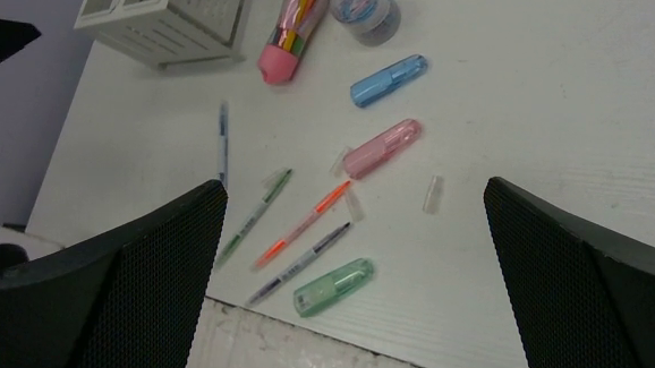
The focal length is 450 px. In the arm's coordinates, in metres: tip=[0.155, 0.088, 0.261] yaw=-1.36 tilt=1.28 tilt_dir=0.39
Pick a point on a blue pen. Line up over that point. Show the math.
Blue pen: pixel (391, 78)
Going straight down, the gripper lands at: (518, 238)
Error right in the picture ≈ -0.102 m
Error up in the picture ≈ 0.160 m
Picture right, in the arm's axes = (cos(yaw), sin(yaw)) = (cos(-1.36), sin(-1.36)) = (0.209, -0.978)
Picture up, in the arm's axes = (-sin(yaw), cos(yaw)) = (0.978, 0.209)
Move = error right × picture right + error up × picture up = -0.102 × (0.209, -0.978) + 0.160 × (0.978, 0.209) = (0.135, 0.133) m
Target = tip + move = (0.155, 0.088) + (0.135, 0.133) = (0.290, 0.221) m
Distance to move = √(0.135² + 0.133²) = 0.190 m
Already lined up (within 0.02 m)? 0.190 ≥ 0.02, so no
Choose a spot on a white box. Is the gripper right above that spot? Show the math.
White box: pixel (164, 0)
Going straight down, the gripper lands at: (518, 238)
Error right in the picture ≈ -0.314 m
Error up in the picture ≈ 0.254 m
Picture right, in the arm's axes = (cos(yaw), sin(yaw)) = (cos(-1.36), sin(-1.36)) = (0.209, -0.978)
Picture up, in the arm's axes = (-sin(yaw), cos(yaw)) = (0.978, 0.209)
Move = error right × picture right + error up × picture up = -0.314 × (0.209, -0.978) + 0.254 × (0.978, 0.209) = (0.183, 0.360) m
Target = tip + move = (0.155, 0.088) + (0.183, 0.360) = (0.338, 0.448) m
Distance to move = √(0.183² + 0.360²) = 0.404 m
Lined up (within 0.02 m)? 0.404 ≥ 0.02, so no
